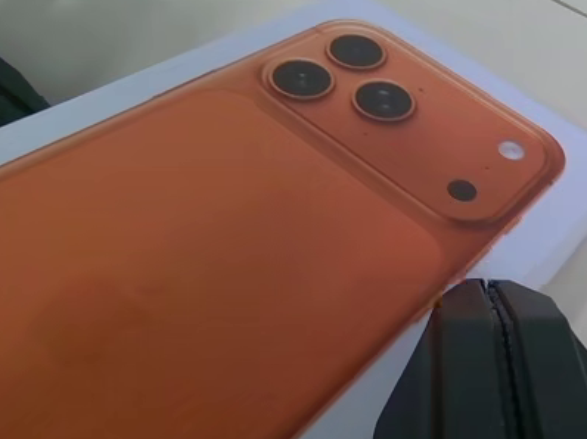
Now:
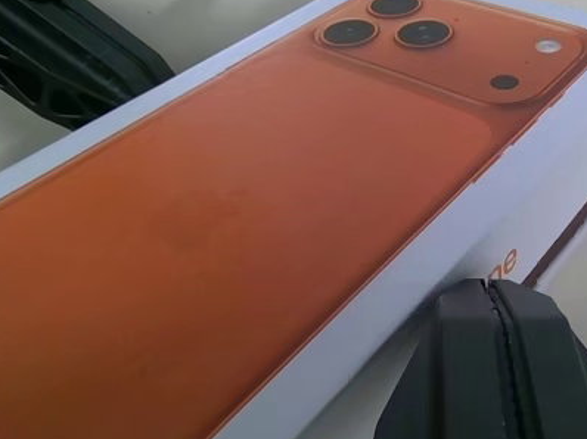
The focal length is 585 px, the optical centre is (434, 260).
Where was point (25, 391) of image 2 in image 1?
out of view
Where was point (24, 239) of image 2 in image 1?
out of view
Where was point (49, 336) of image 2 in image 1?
out of view
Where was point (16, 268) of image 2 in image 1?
out of view
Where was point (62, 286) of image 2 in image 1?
out of view
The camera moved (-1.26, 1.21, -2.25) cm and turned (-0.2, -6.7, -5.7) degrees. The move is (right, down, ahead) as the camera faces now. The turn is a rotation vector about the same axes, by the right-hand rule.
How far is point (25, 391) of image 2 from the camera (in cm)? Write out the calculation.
Same point in image 1: out of view, so can't triangulate
Estimated depth ≈ 8.1 cm
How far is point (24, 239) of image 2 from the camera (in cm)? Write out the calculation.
Same point in image 1: out of view, so can't triangulate
Estimated depth ≈ 10.2 cm
